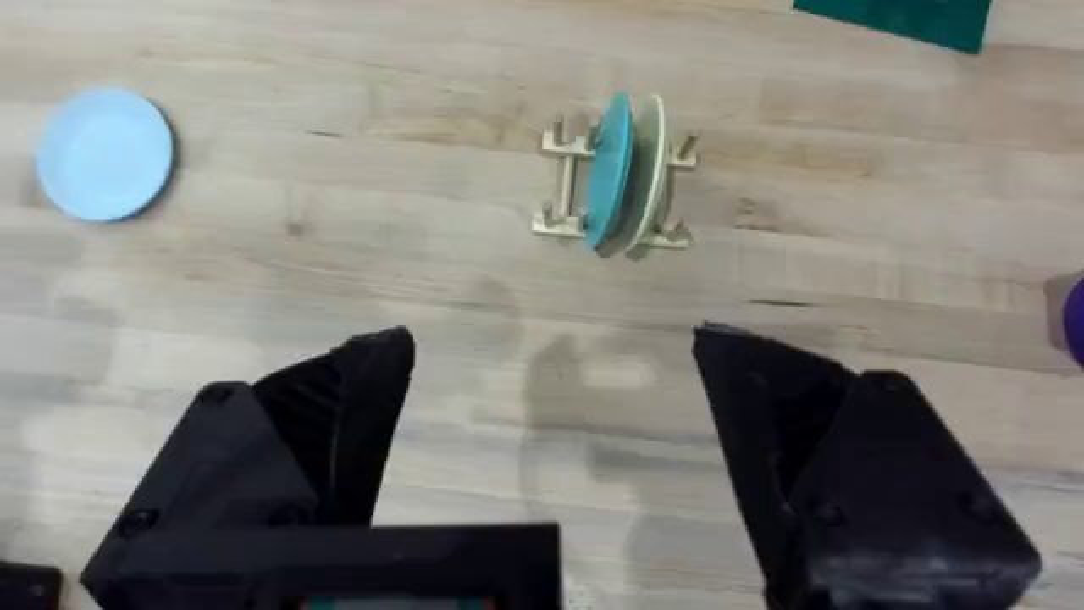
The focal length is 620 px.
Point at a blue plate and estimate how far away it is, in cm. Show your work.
Pixel: (107, 143)
Opposite edges: (38, 155), (171, 155)
Size in pixels = 171 - 38 = 133 px
True size: about 11.8 cm
Distance from the camera = focal length * true size / size in pixels = 620 * 11.8 / 133 = 55.0 cm
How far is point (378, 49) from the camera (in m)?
0.534
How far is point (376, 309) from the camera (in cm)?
51.2
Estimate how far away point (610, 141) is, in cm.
44.0
